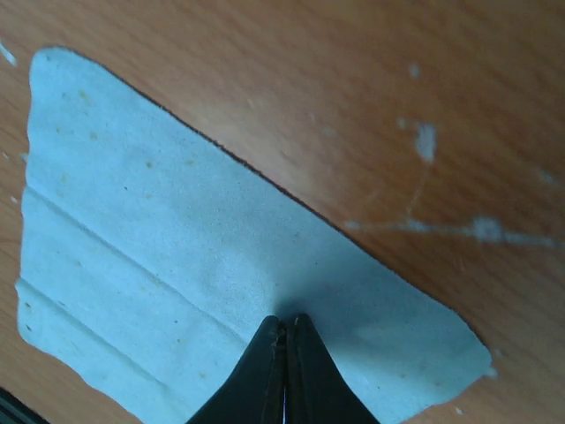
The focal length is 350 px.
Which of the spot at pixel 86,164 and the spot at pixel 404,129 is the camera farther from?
The spot at pixel 86,164.
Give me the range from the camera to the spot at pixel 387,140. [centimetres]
6 centimetres.
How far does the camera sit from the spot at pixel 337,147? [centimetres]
7 centimetres.
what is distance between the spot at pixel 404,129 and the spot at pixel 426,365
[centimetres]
6 centimetres.
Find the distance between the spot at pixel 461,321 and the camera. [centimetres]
8 centimetres.
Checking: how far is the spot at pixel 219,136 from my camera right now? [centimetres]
8 centimetres.
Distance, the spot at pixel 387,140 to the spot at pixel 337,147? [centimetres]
1 centimetre.
